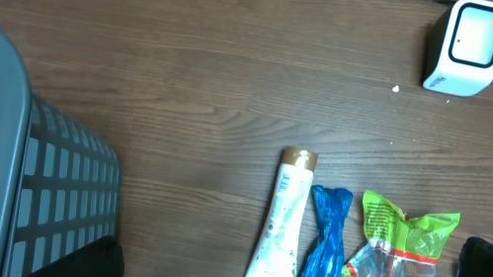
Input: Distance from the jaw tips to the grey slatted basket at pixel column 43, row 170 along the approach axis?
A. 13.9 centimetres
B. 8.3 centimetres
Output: A
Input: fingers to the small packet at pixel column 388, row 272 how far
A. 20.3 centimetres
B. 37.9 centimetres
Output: B
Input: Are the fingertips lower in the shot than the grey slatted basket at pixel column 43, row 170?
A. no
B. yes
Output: B
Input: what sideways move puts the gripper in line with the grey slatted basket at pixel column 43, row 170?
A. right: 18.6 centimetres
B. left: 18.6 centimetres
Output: B
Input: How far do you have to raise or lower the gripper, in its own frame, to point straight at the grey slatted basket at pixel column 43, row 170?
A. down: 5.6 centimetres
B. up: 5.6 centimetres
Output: A
